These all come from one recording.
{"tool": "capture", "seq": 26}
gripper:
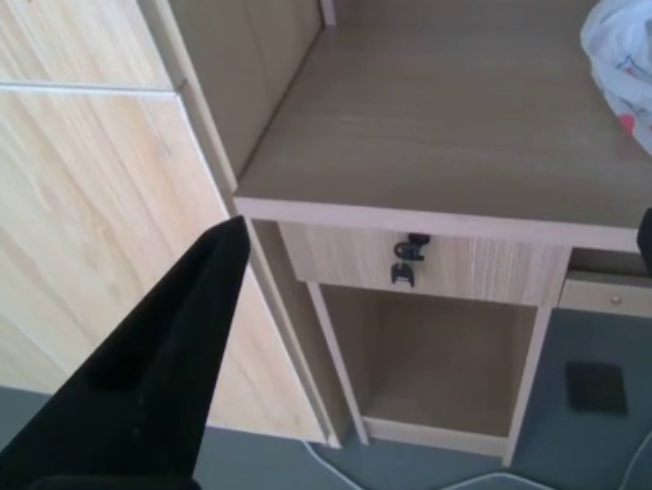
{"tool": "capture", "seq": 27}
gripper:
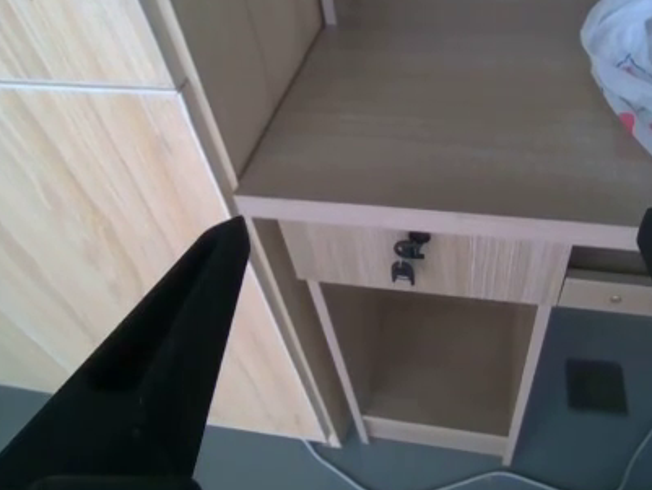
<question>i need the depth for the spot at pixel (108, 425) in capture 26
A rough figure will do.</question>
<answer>Around 8cm</answer>
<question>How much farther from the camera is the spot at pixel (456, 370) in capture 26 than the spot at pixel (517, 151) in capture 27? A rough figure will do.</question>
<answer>46cm</answer>
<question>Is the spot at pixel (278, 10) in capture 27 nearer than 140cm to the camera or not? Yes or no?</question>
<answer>Yes</answer>
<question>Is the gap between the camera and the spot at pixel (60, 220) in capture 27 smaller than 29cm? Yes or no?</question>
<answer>No</answer>
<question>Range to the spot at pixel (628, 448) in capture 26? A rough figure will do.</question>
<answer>Around 94cm</answer>
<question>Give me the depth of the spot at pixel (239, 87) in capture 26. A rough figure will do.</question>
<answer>Around 52cm</answer>
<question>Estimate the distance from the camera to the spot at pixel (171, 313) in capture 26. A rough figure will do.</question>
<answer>Around 10cm</answer>
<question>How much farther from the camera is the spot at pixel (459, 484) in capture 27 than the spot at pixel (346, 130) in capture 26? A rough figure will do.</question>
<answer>40cm</answer>
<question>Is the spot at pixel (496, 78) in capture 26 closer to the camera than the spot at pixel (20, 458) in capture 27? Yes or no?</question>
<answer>No</answer>
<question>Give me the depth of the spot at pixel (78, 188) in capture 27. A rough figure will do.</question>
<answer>Around 57cm</answer>
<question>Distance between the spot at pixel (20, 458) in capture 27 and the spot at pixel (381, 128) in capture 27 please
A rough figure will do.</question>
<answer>Around 51cm</answer>
